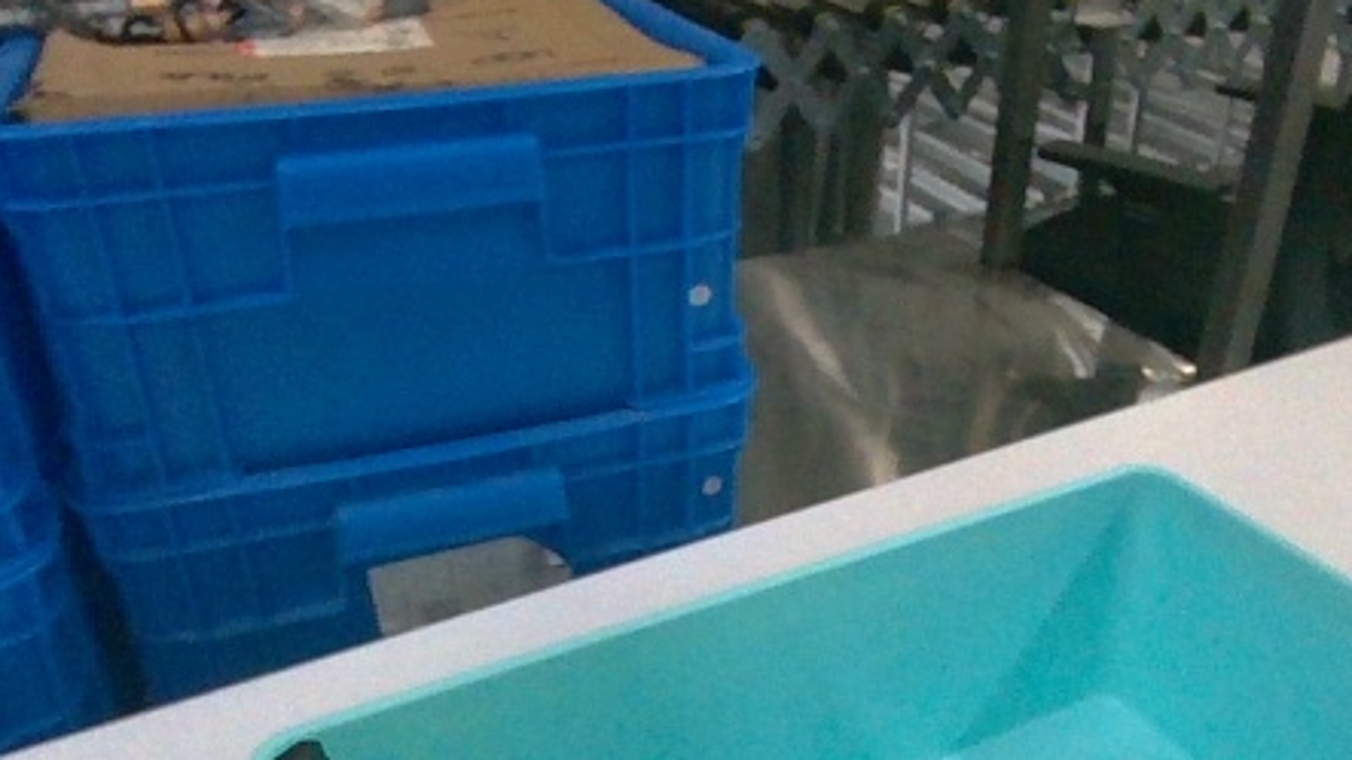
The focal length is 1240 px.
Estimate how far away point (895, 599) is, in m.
0.407
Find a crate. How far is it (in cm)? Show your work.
Position in the image: (279, 285)
Endpoints: (25, 276), (741, 170)
Size in the image = sqrt((741 - 25)**2 + (276 - 170)**2) = 724 px
Actual size ~ 29.9 cm
Distance from the camera = focal length * actual size / size in the image = 1240 * 29.9 / 724 = 51.2 cm
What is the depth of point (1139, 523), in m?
0.447
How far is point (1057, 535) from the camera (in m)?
0.434
